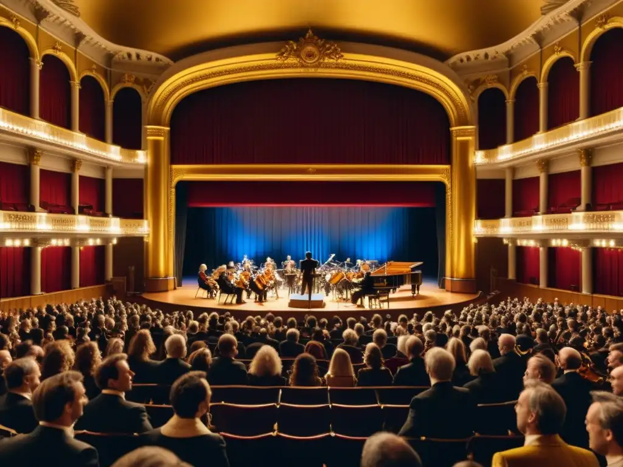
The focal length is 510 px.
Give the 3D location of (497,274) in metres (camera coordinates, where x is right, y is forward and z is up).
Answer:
(7.66, 20.81, -1.69)

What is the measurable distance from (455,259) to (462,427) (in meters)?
17.2

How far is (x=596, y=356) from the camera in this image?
641 centimetres

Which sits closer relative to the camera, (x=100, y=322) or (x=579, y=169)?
(x=100, y=322)

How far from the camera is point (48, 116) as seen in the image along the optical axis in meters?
17.7

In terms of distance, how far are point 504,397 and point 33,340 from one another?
6.17 meters

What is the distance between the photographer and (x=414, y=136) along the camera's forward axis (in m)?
21.2

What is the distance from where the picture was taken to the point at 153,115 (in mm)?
20547

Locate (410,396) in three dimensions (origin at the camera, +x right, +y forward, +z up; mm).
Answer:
(1034, 5297, -1702)

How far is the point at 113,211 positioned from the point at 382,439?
69.4ft

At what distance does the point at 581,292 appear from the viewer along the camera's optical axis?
56.0 feet

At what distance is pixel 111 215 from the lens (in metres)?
20.1

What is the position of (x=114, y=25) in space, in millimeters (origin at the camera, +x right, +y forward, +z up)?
(-6906, 17719, 7289)

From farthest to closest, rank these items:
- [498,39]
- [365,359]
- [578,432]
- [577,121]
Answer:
[498,39] → [577,121] → [365,359] → [578,432]

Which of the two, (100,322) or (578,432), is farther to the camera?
(100,322)

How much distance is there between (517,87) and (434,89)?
10.5 ft

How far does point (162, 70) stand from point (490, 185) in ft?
47.1

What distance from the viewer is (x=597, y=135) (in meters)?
14.9

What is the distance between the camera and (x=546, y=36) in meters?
17.9

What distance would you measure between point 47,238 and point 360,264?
37.8ft

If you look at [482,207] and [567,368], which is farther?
[482,207]

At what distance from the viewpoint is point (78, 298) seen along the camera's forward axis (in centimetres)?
1855

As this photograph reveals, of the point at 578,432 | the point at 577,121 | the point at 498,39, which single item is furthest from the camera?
the point at 498,39
